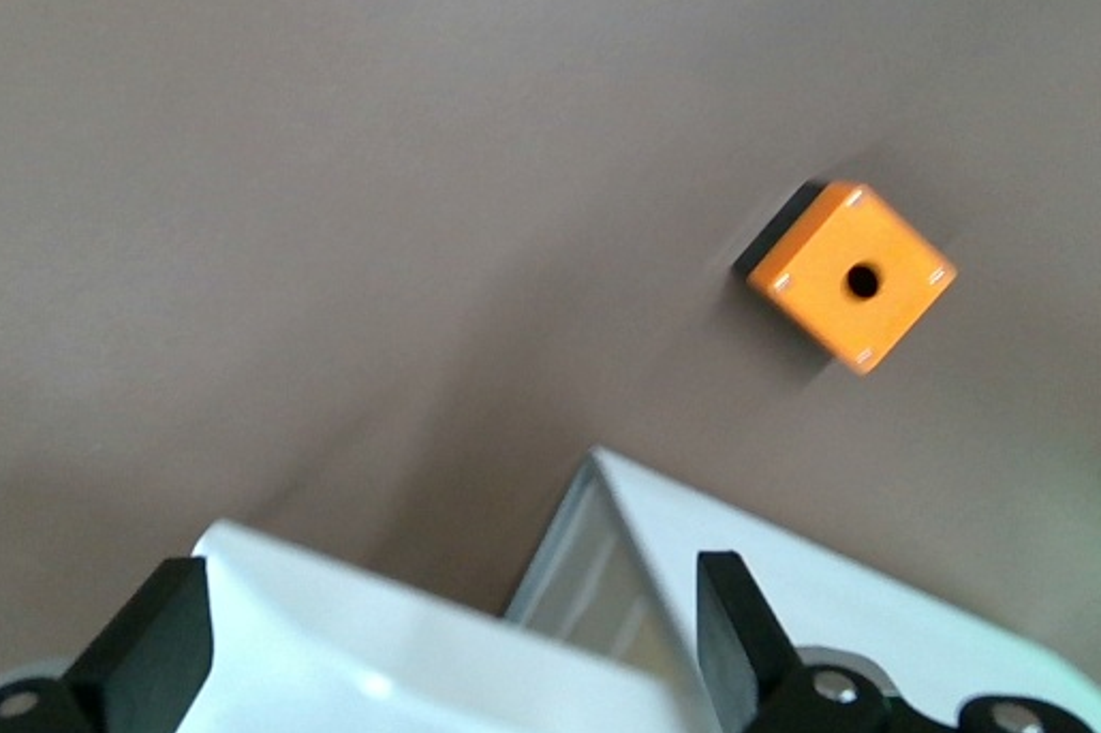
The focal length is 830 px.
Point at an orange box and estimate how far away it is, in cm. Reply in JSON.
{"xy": [836, 261], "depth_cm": 44.3}
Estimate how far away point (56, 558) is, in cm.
50.9
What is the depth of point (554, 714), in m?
0.246
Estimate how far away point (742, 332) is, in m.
0.512
